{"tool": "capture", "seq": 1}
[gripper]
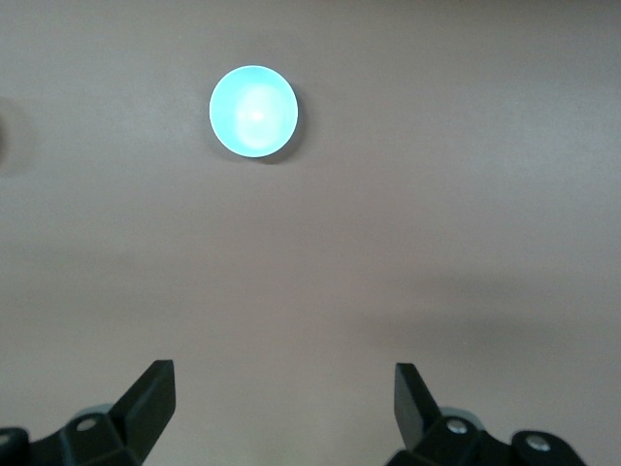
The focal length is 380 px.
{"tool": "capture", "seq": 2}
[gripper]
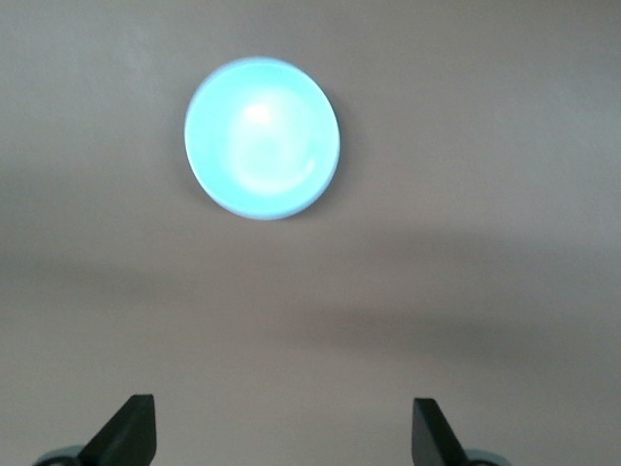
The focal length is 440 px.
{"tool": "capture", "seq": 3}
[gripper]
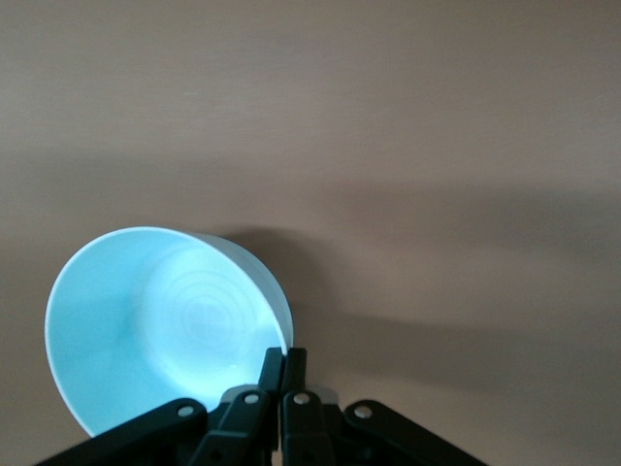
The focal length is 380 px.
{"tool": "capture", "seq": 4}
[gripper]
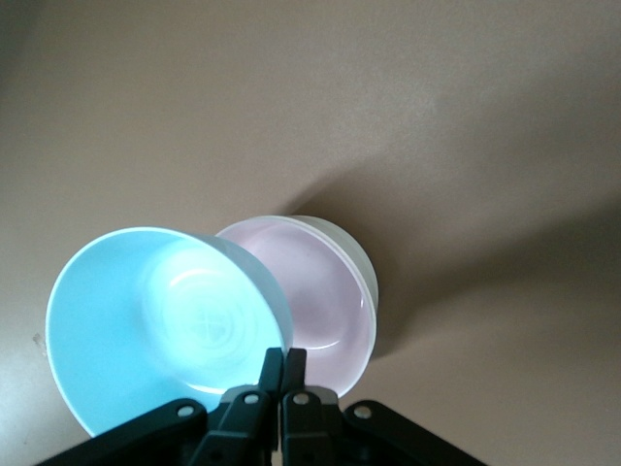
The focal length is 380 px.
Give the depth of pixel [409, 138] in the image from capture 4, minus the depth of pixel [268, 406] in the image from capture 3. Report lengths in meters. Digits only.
0.096
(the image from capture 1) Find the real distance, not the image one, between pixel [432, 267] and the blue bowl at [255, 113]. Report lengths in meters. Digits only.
0.349
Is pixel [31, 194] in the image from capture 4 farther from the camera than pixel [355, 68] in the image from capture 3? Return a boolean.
true
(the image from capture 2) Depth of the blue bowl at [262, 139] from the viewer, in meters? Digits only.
0.380
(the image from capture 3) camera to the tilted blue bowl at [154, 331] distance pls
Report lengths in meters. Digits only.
0.201
